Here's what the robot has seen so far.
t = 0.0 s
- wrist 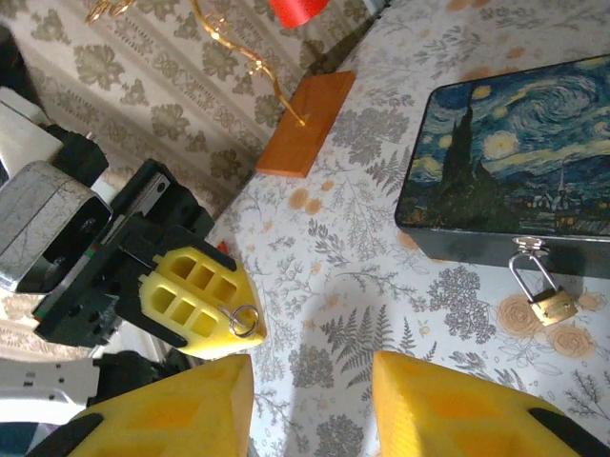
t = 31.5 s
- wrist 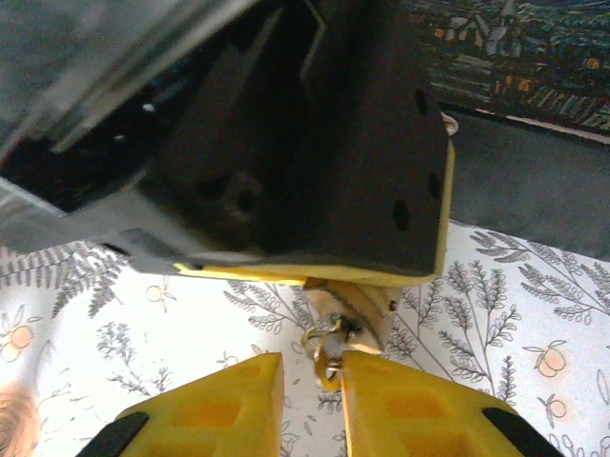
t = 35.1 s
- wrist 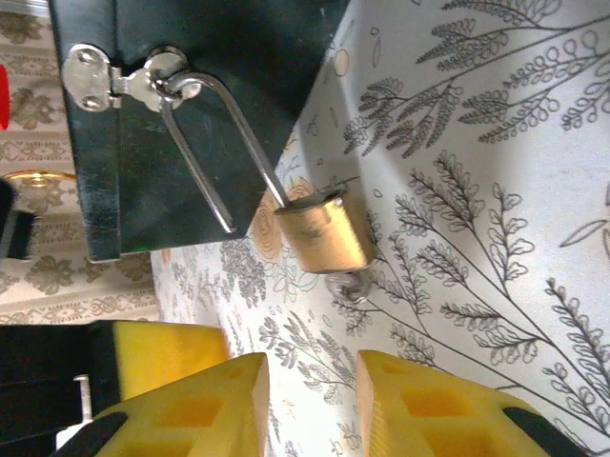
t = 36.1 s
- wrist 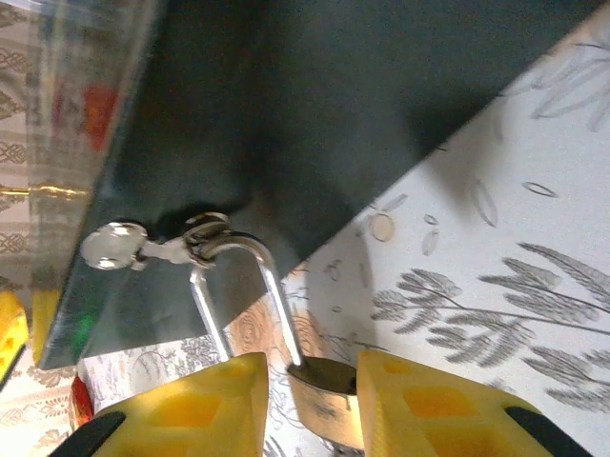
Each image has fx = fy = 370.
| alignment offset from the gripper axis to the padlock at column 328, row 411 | 0.6 centimeters right and 3.0 centimeters down |
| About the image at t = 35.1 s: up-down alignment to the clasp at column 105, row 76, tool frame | 6.6 centimeters up |
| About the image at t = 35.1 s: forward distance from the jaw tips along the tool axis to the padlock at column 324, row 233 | 4.2 centimeters |
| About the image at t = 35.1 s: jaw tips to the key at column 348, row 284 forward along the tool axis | 5.0 centimeters |
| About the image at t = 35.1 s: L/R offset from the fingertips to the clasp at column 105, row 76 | 6.1 centimeters left |
